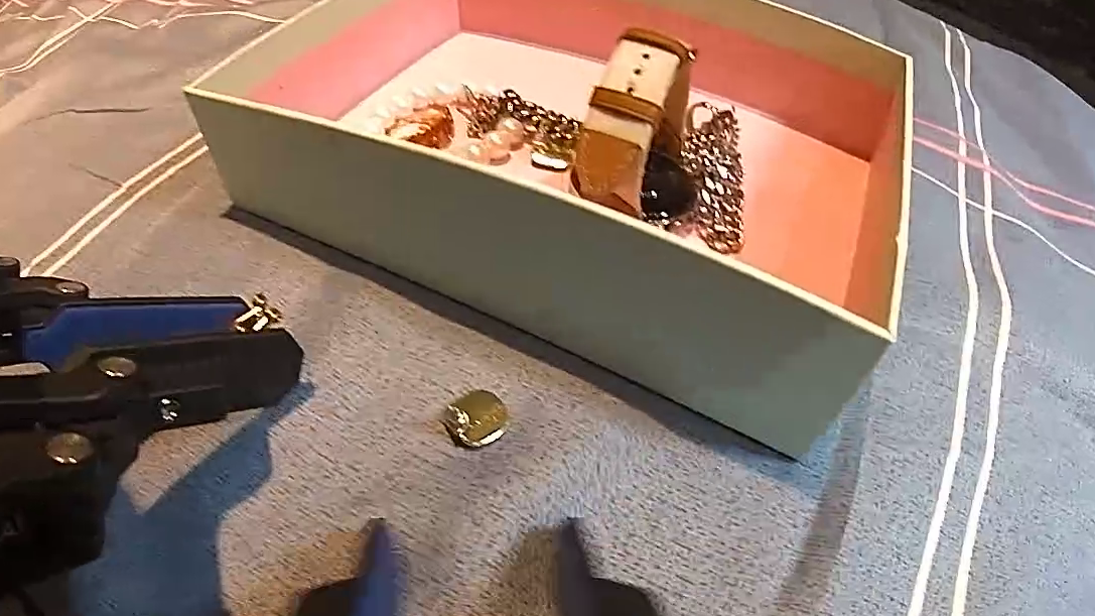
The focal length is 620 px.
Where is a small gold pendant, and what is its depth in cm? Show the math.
Pixel: (474, 419)
Opposite edges: (448, 434), (506, 405)
Size in the image = √((506 − 448)² + (434 − 405)²) = 65 px
Physical size ≈ 1.5 cm
Distance from the camera = focal length × physical size ÷ size in the image = 620 × 1.5 ÷ 65 = 14.3 cm
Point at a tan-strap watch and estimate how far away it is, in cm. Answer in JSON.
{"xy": [624, 130], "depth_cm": 13.4}
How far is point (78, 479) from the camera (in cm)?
7.2
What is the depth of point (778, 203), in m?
0.181
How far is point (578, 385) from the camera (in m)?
0.148
